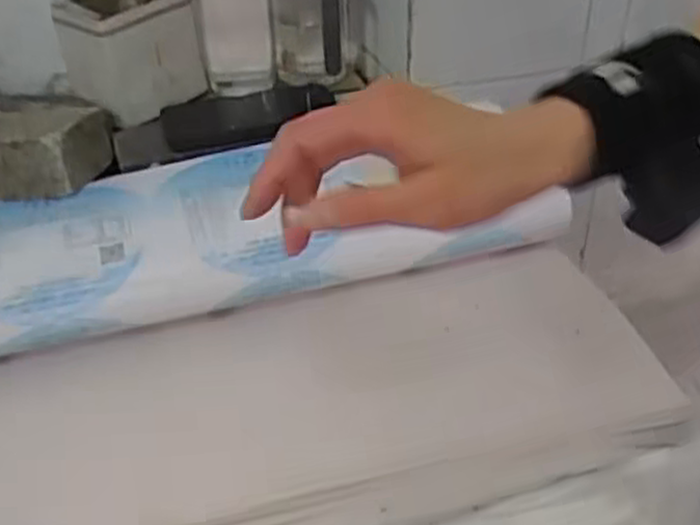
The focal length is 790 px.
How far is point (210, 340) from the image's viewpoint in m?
0.598

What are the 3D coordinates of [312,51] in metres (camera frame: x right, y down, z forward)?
(-0.041, -0.235, 0.913)

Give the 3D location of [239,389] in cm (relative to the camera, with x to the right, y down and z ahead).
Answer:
(-7.5, 8.7, 54.6)

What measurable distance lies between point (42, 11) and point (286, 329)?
45.8 cm

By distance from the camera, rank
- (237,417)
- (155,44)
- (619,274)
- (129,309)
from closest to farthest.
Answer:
1. (237,417)
2. (129,309)
3. (619,274)
4. (155,44)

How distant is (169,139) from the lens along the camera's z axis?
773mm

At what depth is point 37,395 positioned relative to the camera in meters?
0.555

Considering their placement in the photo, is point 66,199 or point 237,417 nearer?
point 237,417

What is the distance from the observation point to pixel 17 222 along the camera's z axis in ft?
2.024

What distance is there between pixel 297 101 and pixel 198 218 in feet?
0.844

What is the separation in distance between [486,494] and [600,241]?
30.0 cm

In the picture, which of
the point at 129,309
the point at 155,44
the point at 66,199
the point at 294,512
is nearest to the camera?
the point at 294,512

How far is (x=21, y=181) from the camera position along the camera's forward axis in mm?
650

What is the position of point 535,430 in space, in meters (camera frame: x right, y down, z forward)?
(0.124, 0.112, 0.517)

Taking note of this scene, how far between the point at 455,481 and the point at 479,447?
0.031m

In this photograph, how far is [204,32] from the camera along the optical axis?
2.832 ft

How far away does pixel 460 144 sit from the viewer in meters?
0.367

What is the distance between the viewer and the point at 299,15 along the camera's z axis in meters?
0.875

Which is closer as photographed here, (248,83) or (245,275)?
(245,275)

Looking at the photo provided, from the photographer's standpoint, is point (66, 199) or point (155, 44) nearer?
point (66, 199)

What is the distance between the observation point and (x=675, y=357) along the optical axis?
0.840 m

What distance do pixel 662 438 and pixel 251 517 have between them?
0.281 metres

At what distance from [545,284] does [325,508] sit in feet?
0.837
